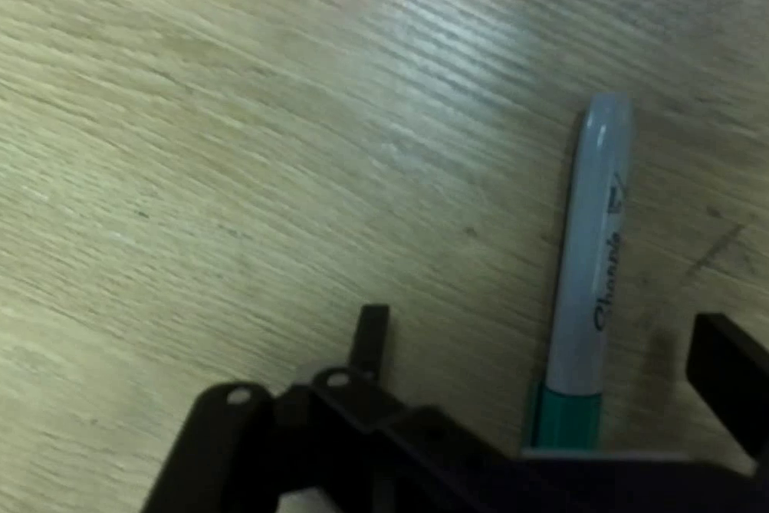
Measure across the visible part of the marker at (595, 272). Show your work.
True size ≈ 1.6 cm
Edges: (559, 268), (615, 275)
Size in the image = √((615 - 559)² + (275 - 268)²) = 56 px
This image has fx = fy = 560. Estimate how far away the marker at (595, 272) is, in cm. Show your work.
Distance = focal length × true size / size in the image = 560 × 1.6 / 56 = 16.0 cm
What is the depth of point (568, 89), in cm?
17.1
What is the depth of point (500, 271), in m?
0.179
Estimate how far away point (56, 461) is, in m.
0.197
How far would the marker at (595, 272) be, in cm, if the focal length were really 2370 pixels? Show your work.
Distance = focal length × true size / size in the image = 2370 × 1.6 / 56 = 67.7 cm
